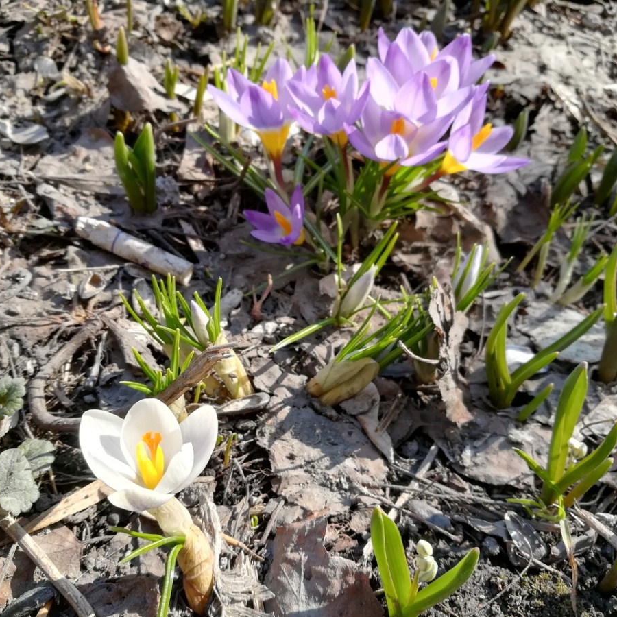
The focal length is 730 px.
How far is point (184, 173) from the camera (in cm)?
40.6
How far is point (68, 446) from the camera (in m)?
0.29
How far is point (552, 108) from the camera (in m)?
0.48
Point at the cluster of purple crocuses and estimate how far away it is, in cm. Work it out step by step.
Position in the image: (371, 116)
Edge pixels: (225, 114), (485, 99)
Size in the image = sqrt((485 - 225)^2 + (114 - 99)^2) = 260 px
Physical size: about 11.7 cm
Distance = focal length * physical size / size in the image = 730 * 11.7 / 260 = 32.9 cm
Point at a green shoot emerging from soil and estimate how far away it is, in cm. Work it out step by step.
Position in the image: (568, 454)
Edge pixels: (553, 518), (586, 365)
Size in the image = sqrt((586 - 553)^2 + (518 - 365)^2) = 157 px
Physical size: about 6.0 cm
Distance = focal length * physical size / size in the image = 730 * 6.0 / 157 = 27.9 cm
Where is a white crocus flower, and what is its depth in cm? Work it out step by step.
Position in the image: (147, 451)
Edge pixels: (86, 459), (214, 443)
Size in the image = sqrt((214 - 86)^2 + (459 - 443)^2) = 129 px
Physical size: about 4.4 cm
Distance = focal length * physical size / size in the image = 730 * 4.4 / 129 = 24.9 cm
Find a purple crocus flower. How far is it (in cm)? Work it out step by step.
Position in the image: (425, 61)
Edge pixels: (365, 69), (492, 61)
Size in the image = sqrt((492 - 365)^2 + (69 - 61)^2) = 127 px
Physical size: about 5.8 cm
Distance = focal length * physical size / size in the image = 730 * 5.8 / 127 = 33.3 cm
